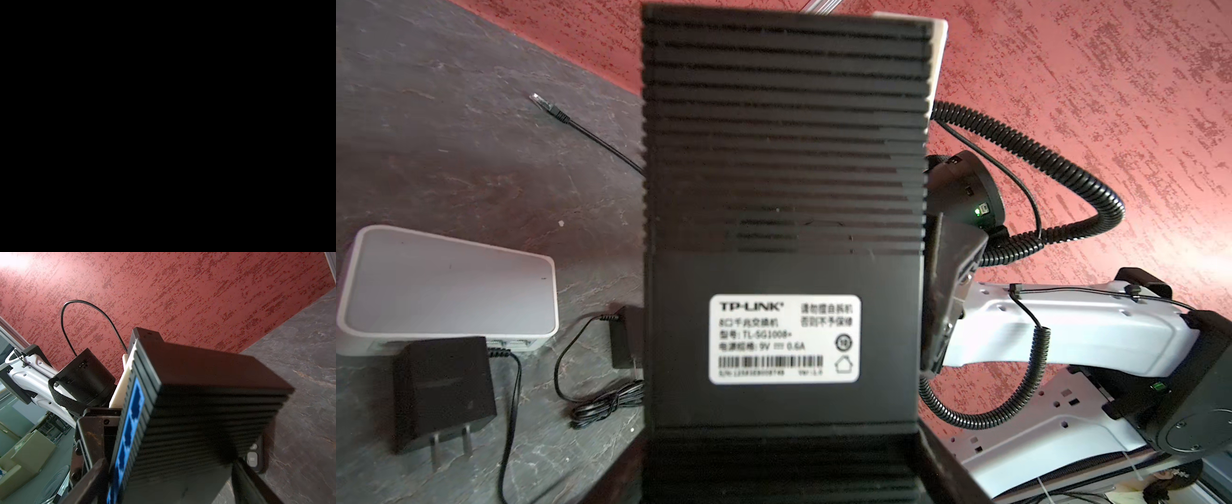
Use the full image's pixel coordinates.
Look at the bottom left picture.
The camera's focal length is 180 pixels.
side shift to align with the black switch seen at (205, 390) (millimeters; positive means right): 12
